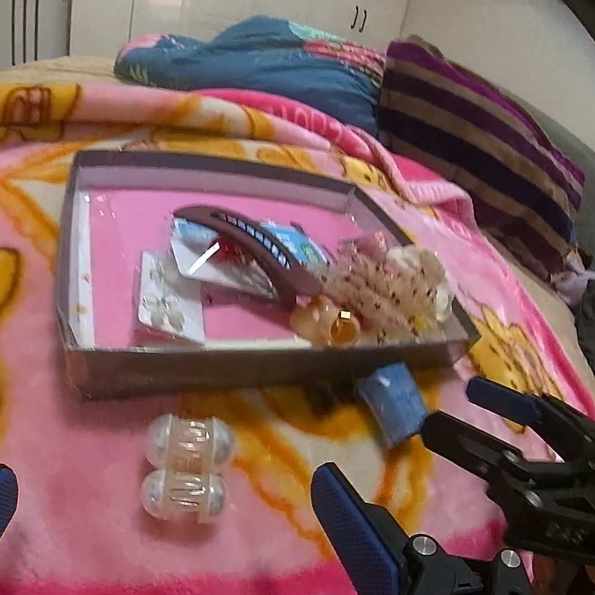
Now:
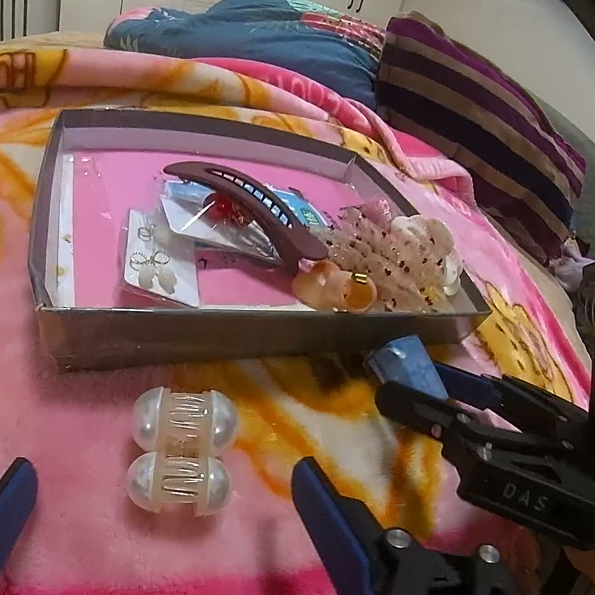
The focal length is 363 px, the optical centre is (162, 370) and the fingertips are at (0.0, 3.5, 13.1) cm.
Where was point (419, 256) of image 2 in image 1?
[410, 288]
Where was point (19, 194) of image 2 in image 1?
[41, 233]
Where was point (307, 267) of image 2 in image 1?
[304, 302]
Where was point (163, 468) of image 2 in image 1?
[172, 482]
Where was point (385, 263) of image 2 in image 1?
[375, 296]
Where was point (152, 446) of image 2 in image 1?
[162, 464]
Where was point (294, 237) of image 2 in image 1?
[291, 277]
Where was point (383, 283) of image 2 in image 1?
[374, 315]
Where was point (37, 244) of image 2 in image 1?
[62, 287]
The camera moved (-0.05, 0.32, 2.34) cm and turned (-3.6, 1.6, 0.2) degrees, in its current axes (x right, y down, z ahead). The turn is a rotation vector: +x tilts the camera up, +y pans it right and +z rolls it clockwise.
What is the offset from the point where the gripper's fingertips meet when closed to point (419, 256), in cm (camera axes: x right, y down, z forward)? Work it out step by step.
In image 1: (410, 288)
Lens distortion: too large to triangulate
Depth ≈ 19.1 cm
Right of the camera ≈ 17.5 cm
Down from the camera ≈ -7.7 cm
From the fingertips = (right, down, depth) − fingertips = (17.5, -7.7, 19.1) − (0.0, 3.5, 13.1) = (17.5, -11.2, 6.0) cm
Is that point where the fingertips would close? no
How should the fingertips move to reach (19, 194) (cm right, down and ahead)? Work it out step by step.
In image 1: (41, 233)
Lens distortion: too large to triangulate
Depth ≈ 21.2 cm
Right of the camera ≈ -9.7 cm
Down from the camera ≈ -12.0 cm
From the fingertips = (right, down, depth) − fingertips = (-9.7, -12.0, 21.2) − (0.0, 3.5, 13.1) = (-9.7, -15.5, 8.1) cm
Is that point where the fingertips would close? no
